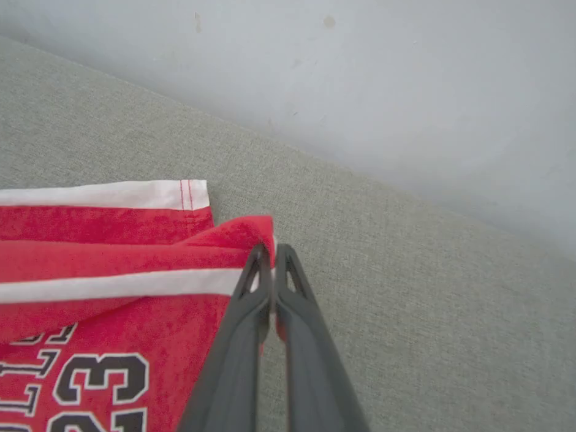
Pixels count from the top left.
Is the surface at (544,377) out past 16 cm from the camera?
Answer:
Yes
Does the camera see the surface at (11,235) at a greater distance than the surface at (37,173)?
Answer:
No
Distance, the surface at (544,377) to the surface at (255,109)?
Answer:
About 35.4 cm
